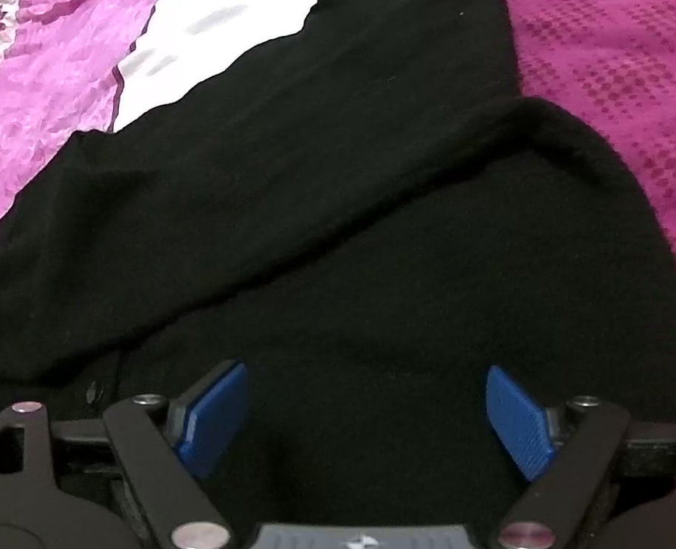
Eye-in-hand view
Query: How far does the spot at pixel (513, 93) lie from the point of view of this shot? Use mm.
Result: 214 mm
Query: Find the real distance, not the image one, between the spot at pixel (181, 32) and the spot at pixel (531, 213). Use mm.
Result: 429 mm
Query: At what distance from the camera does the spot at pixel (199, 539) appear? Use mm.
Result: 58 mm
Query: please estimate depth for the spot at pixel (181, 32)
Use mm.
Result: 484 mm
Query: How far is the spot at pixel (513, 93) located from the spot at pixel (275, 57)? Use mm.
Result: 192 mm
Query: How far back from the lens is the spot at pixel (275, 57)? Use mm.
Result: 351 mm
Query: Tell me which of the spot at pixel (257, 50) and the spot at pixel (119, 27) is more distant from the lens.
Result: the spot at pixel (119, 27)
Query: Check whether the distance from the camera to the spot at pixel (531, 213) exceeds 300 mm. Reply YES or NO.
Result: NO
